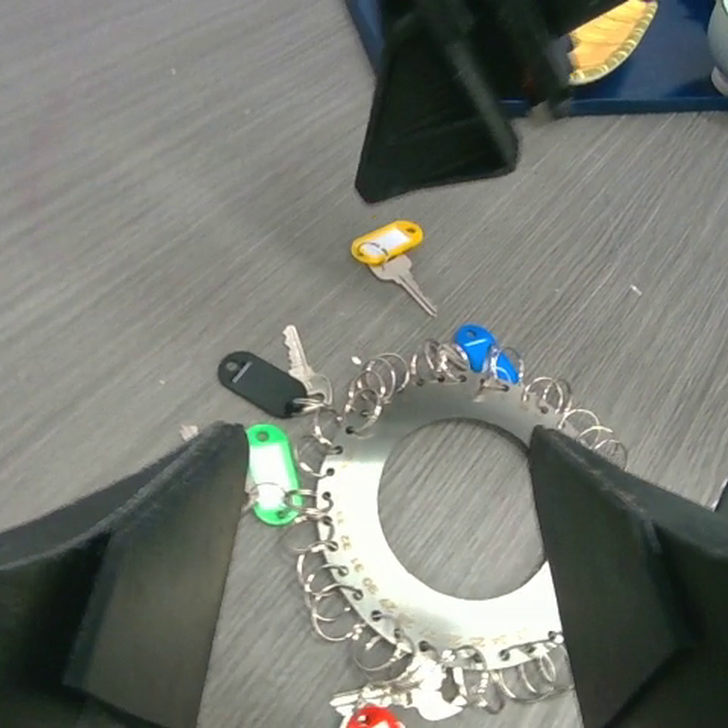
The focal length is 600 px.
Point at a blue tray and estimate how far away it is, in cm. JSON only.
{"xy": [665, 79], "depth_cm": 49.9}
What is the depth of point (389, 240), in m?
0.352
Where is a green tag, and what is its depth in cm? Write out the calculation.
Location: (273, 478)
Opposite edges: (266, 423), (280, 525)
Size in pixels = √((280 − 266)² + (525 − 423)²) = 103 px
Real size ≈ 4.8 cm
Depth = focal length × real size ÷ size in pixels = 600 × 4.8 ÷ 103 = 28.0 cm
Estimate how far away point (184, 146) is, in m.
0.370
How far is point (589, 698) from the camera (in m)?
0.108
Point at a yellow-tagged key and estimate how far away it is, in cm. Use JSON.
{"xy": [402, 235], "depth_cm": 35.5}
